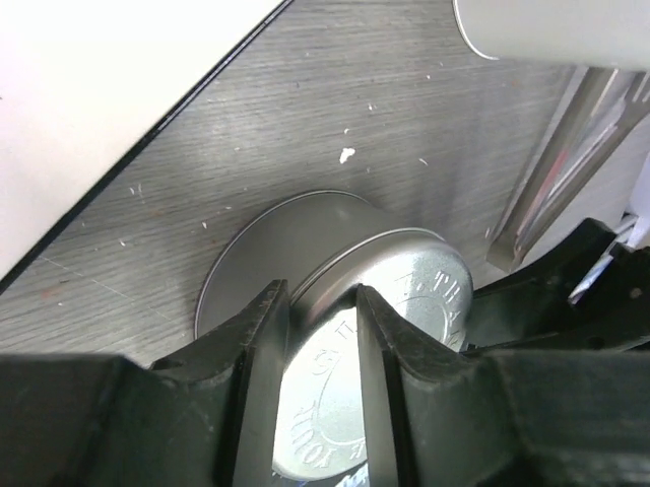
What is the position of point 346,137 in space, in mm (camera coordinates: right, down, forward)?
(11, -56, 207)

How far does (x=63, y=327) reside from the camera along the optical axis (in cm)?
16.0

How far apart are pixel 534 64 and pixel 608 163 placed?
241 millimetres

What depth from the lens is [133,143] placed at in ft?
0.434

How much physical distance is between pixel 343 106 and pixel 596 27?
0.112 metres

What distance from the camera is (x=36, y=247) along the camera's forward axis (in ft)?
0.412

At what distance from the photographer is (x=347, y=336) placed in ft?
0.523

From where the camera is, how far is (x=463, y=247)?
32.5cm

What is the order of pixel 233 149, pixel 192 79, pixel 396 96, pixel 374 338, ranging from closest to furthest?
1. pixel 374 338
2. pixel 192 79
3. pixel 233 149
4. pixel 396 96

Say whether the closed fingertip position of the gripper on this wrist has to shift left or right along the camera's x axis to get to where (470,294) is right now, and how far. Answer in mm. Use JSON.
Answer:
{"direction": "right", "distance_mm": 82}

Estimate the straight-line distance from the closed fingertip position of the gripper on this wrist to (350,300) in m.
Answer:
0.013

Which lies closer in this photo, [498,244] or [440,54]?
[440,54]

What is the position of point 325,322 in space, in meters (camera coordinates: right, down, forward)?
(0.000, 0.029, 0.148)

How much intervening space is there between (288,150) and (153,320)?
101mm

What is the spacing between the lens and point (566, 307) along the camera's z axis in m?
0.226

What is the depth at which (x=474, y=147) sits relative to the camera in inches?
10.95

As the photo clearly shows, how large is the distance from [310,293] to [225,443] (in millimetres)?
87

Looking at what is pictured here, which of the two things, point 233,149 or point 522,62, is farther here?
point 522,62

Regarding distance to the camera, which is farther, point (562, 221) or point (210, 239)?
point (562, 221)

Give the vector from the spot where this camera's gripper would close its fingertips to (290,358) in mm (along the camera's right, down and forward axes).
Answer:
(-10, 25, -4)

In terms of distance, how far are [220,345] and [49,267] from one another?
10.3cm

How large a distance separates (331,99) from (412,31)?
0.060 m

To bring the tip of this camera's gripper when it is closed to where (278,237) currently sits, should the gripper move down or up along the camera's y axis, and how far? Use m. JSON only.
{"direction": "up", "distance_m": 0.020}

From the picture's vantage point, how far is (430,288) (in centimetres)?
18.6

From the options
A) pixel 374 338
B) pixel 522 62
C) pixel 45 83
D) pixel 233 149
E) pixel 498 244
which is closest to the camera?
pixel 374 338

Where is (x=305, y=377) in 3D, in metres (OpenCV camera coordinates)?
(-0.008, 0.051, 0.154)

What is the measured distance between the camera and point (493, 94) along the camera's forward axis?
266 mm
